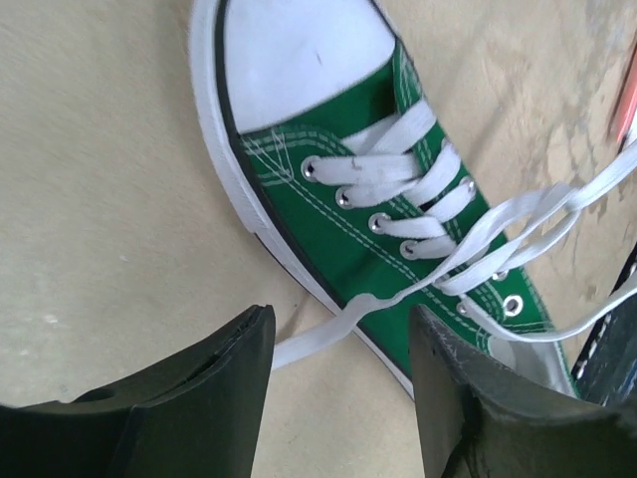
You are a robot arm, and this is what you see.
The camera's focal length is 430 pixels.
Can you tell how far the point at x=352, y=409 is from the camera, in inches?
Estimated at 9 in.
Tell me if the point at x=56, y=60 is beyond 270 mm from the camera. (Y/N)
N
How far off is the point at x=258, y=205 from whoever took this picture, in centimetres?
It's roughly 16 cm from the lens.
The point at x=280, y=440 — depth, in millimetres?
Depth: 210 mm.
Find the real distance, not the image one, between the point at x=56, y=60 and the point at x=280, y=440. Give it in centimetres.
About 18 cm.
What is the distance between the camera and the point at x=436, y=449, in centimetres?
Maybe 9 cm.
